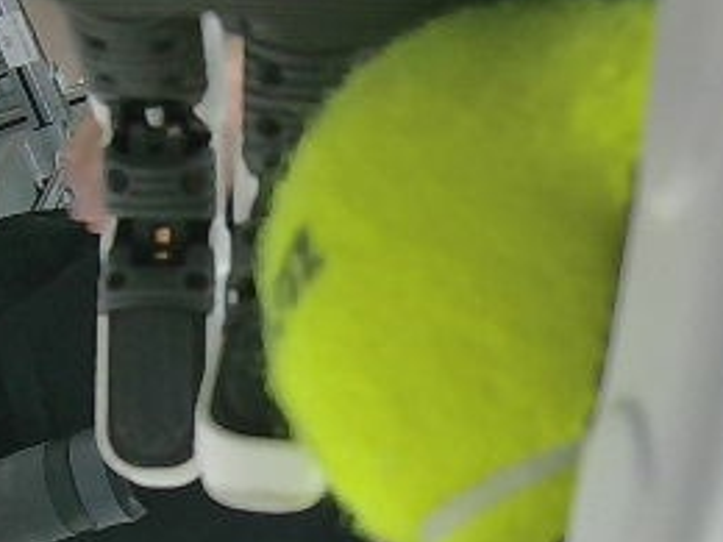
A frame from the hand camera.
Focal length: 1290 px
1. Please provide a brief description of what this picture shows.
A bright yellow-green tennis ball is seen up close beside dark, segmented robotic fingers with pale edges, with a pale grey surface at the right.
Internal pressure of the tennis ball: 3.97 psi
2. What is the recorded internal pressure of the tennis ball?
The recorded internal pressure of the tennis ball is 3.97 psi.
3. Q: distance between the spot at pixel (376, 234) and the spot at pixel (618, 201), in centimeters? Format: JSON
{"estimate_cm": 2.0}
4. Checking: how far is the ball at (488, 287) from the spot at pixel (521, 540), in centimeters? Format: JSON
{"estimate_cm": 2.3}
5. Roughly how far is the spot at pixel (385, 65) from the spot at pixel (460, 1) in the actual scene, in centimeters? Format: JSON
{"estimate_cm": 0.8}
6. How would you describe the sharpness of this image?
Somewhat blurry and soft
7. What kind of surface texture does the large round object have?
Fuzzy, felt-like
